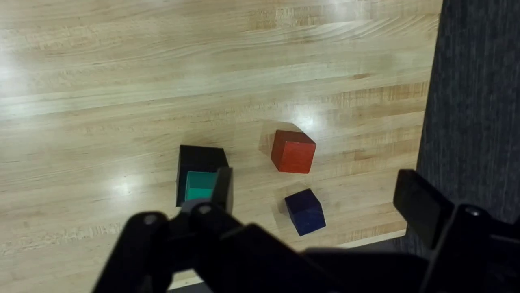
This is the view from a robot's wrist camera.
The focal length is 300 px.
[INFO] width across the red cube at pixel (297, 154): 3 in.
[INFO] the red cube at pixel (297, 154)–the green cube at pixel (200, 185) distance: 6 in.
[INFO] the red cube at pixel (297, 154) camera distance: 17 in.
